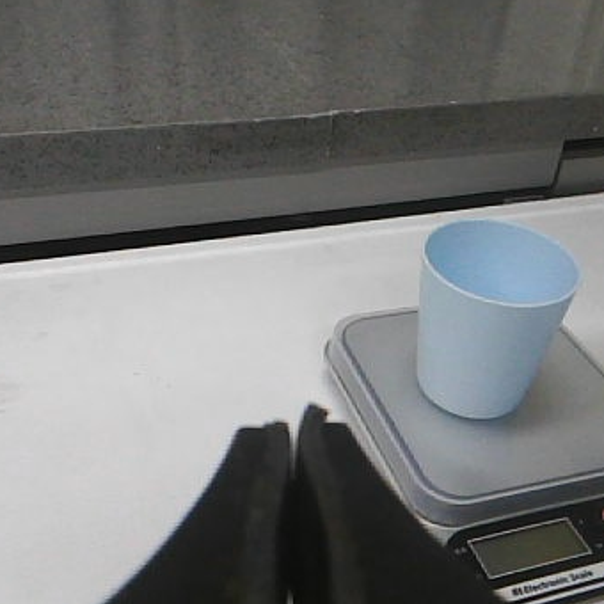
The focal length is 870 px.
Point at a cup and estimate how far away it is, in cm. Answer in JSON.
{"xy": [496, 279], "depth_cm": 45.3}
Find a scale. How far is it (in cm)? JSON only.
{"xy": [560, 498], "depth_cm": 42.4}
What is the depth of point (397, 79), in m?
0.666
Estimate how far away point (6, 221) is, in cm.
58.0
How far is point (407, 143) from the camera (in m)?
0.641
